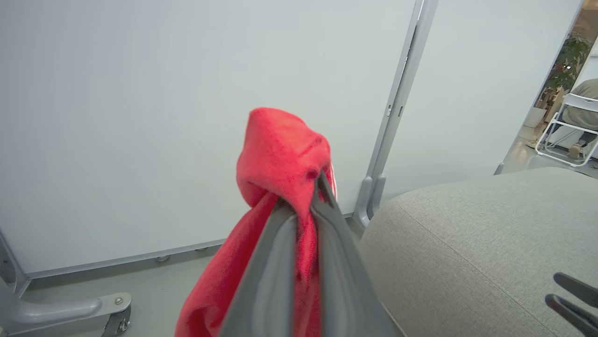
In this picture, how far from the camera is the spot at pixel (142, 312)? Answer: 20.3 inches
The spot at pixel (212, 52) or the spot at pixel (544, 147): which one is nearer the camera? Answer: the spot at pixel (212, 52)
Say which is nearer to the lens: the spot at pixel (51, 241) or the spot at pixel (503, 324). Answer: the spot at pixel (503, 324)
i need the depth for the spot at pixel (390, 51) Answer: 24.7 inches
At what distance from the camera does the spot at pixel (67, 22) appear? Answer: 13.0 inches
